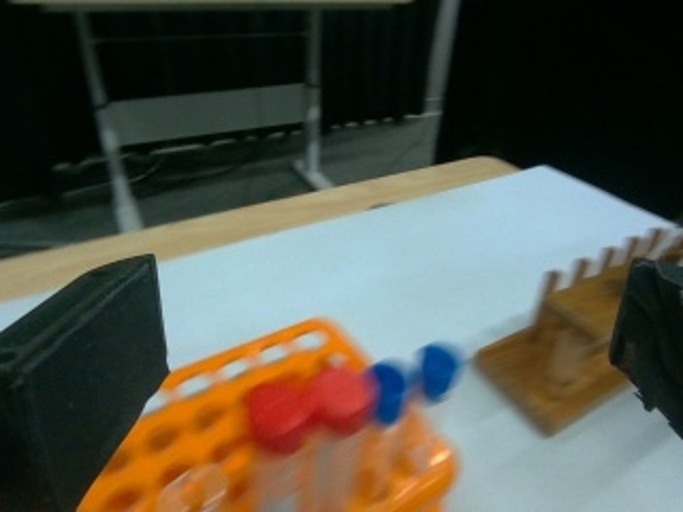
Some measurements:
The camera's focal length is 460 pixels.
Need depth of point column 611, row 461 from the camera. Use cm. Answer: About 26.5 centimetres.
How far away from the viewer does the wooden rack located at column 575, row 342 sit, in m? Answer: About 0.255 metres.
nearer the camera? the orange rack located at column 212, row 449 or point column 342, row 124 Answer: The orange rack located at column 212, row 449.
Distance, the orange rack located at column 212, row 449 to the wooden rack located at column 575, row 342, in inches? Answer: About 7.8 inches.
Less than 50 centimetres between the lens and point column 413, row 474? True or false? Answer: True.
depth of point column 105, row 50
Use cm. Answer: About 164.2 centimetres.
